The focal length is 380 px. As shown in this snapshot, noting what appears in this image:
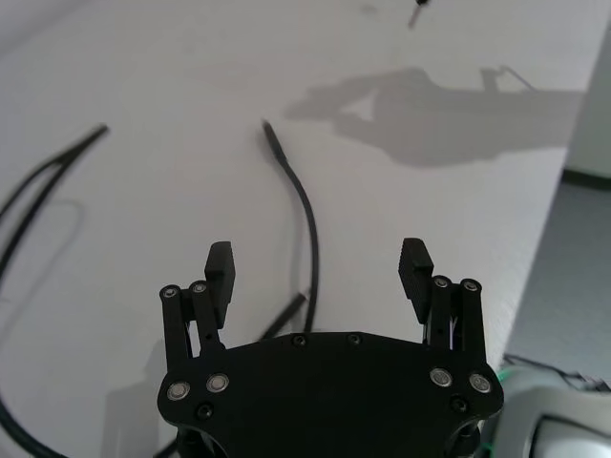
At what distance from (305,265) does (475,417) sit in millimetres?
145

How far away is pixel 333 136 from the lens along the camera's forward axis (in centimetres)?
28.4

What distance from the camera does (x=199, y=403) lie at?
0.314ft

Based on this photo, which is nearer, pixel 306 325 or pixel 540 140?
pixel 306 325

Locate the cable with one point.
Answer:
(307, 219)

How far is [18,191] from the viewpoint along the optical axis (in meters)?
0.276

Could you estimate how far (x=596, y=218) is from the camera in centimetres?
118.3

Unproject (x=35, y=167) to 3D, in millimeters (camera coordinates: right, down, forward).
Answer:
(-209, -51, 288)

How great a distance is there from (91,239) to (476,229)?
25.0 cm

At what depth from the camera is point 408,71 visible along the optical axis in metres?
0.319

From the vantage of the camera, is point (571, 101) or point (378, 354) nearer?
point (378, 354)

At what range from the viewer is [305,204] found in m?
0.252

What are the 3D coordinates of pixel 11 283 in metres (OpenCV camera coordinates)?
(-0.186, 0.032, 0.235)

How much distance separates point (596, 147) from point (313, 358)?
1.395m

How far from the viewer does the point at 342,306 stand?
21.3cm

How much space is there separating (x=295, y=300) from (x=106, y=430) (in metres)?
0.116

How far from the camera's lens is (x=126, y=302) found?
0.732 ft

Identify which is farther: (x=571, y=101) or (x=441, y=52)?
(x=441, y=52)
